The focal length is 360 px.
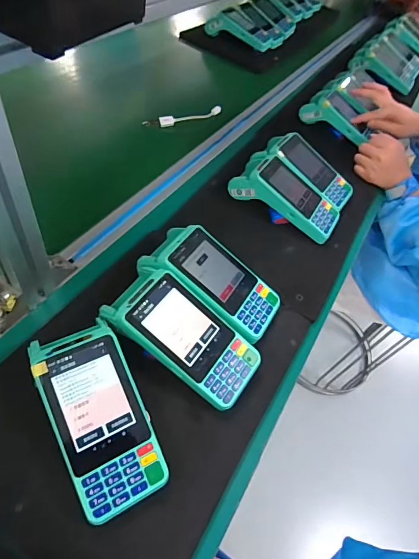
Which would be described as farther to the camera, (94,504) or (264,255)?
(264,255)

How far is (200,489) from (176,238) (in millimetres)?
264

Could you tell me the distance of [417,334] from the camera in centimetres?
84.8

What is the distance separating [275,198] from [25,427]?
42.5 cm

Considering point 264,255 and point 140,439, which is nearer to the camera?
point 140,439

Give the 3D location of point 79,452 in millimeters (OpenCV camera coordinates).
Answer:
(-109, 145, 298)

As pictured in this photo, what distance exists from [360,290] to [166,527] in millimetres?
681

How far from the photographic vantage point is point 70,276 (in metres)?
0.450

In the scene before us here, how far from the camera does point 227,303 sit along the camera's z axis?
1.360 ft

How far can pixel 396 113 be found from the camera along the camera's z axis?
71.0 cm

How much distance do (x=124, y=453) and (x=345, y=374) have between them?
3.522ft

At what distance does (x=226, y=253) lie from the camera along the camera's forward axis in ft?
1.465

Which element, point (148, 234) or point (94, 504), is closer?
point (94, 504)

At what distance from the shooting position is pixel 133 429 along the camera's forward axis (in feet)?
1.043

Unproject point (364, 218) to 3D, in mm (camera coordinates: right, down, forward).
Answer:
(275, -109, 630)

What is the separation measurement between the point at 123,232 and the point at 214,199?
153mm

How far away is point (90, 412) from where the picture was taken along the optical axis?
312 mm

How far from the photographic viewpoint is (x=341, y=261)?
541 millimetres

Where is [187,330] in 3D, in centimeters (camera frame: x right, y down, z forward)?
(-2.3, 5.3, 37.3)

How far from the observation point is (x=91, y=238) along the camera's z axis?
1.631 feet

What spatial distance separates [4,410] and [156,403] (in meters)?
0.146

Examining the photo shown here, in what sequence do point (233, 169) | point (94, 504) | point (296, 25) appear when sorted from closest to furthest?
point (94, 504), point (233, 169), point (296, 25)

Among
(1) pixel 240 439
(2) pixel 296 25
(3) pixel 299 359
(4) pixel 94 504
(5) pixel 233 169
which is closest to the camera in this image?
(4) pixel 94 504
